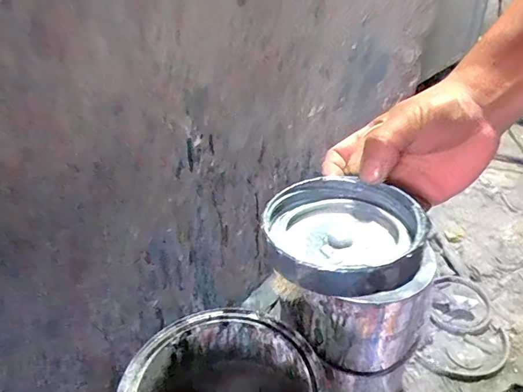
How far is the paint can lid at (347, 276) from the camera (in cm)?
26.1
